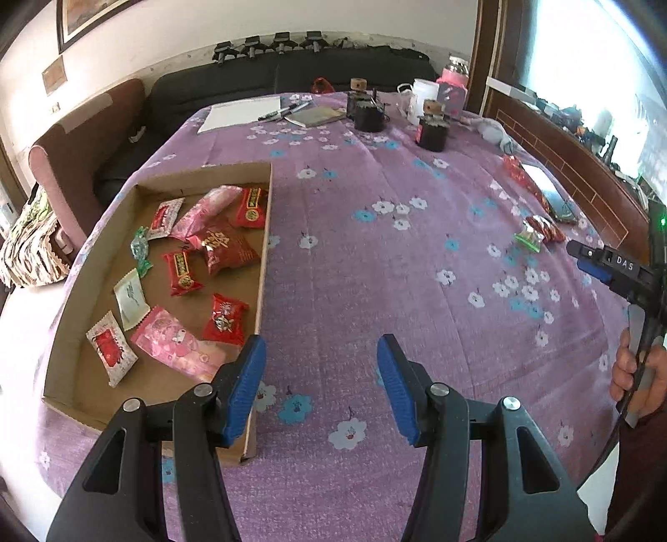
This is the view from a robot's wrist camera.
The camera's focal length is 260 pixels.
> What is the distance between the camera and the spot at (316, 353)? Answer in centimeters. Answer in a sentence.
The spot at (316, 353) sits about 18.5 cm away.
> How far back from the lens is the spot at (139, 391)? Answer in centimeters. Tell me briefly.
Depth: 15.2 cm.
> From the camera, how far is the spot at (351, 196)? Answer in centimeters. Tell me briefly.
Estimated at 30.0 cm.
> Quick check: how far is the spot at (351, 196) from the spot at (336, 239)? Answer in centimeters. Answer in a sentence.
It's about 7.6 cm.
